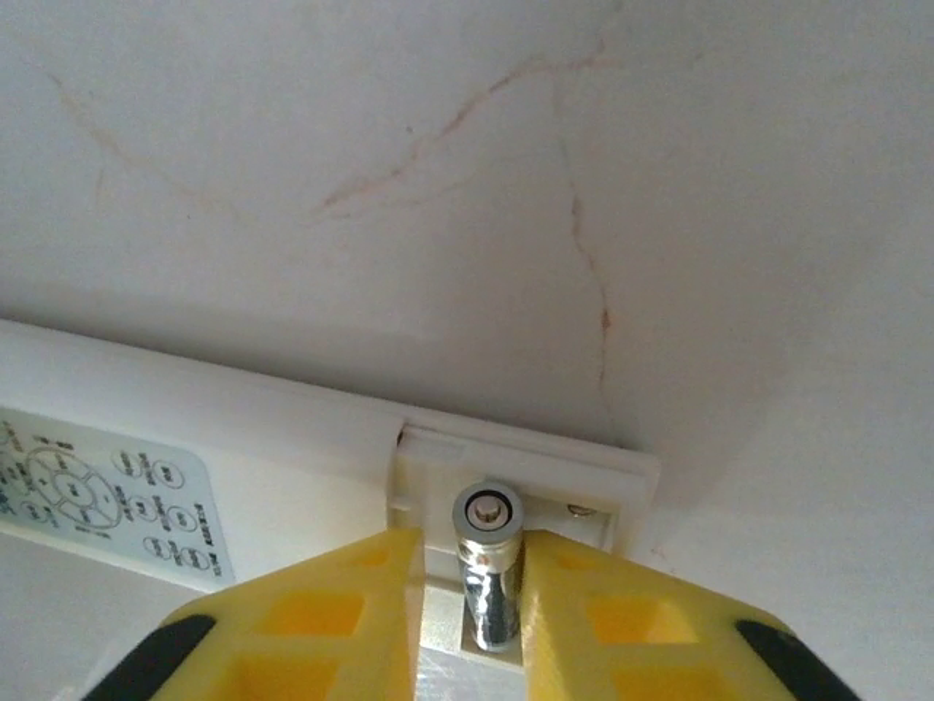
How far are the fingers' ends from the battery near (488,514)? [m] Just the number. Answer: 0.015
